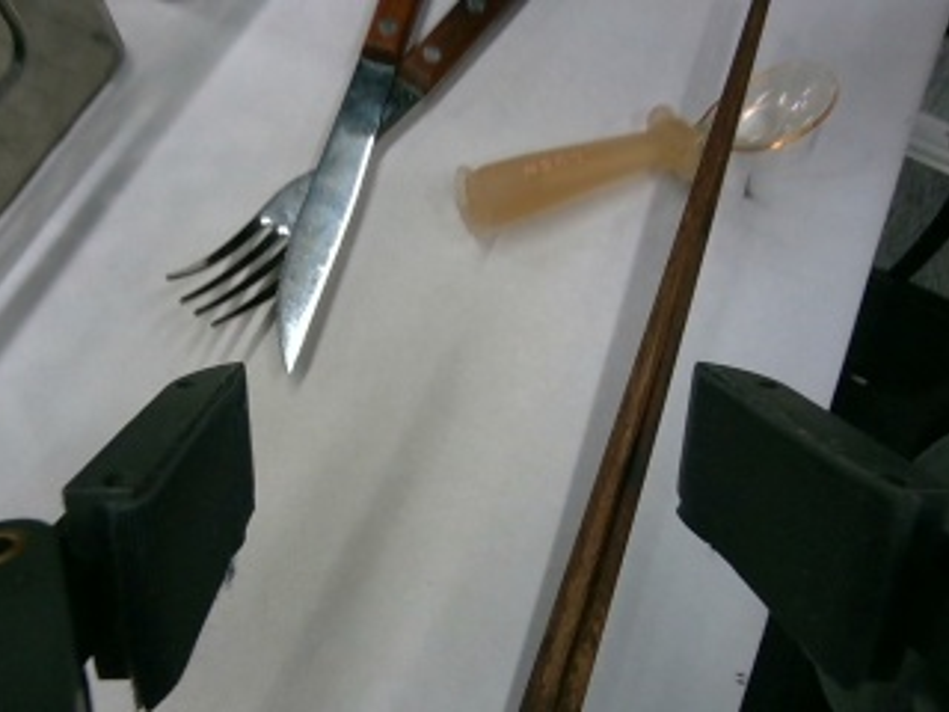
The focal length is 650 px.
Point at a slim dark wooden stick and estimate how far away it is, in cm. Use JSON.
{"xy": [573, 663], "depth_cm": 16.4}
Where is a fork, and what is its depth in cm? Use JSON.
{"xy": [434, 54], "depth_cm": 20.7}
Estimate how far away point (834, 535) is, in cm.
7.2
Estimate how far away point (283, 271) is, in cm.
18.5
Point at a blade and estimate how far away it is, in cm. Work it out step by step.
Position in the image: (324, 215)
Edges: (302, 204), (347, 220)
Apparent size = √((347 - 302)² + (220 - 204)²) = 48 px
True size ≈ 1.4 cm
Distance from the camera = focal length × true size / apparent size = 650 × 1.4 / 48 = 19.0 cm
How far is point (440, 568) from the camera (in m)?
0.169
